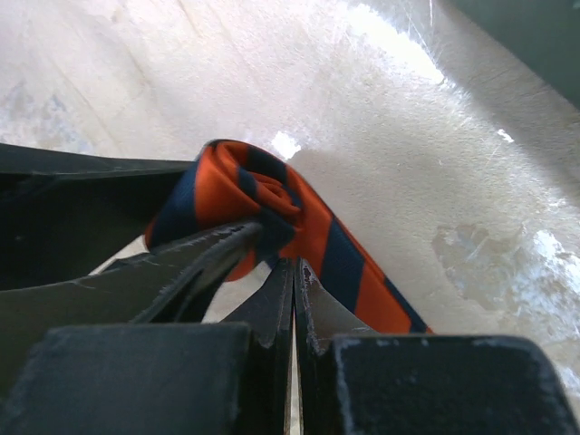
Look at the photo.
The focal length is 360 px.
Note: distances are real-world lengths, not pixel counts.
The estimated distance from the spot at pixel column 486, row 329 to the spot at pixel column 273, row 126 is 130 mm.
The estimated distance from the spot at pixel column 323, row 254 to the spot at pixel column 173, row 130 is 113 mm.
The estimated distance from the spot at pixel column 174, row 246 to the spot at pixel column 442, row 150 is 108 mm.
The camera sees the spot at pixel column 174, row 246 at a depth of 99 mm.
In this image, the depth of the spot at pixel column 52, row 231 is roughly 101 mm.
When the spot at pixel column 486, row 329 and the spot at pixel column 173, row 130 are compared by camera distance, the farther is the spot at pixel column 173, row 130.
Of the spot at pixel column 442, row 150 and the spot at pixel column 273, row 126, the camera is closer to the spot at pixel column 442, row 150.
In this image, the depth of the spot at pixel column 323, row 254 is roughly 159 mm.
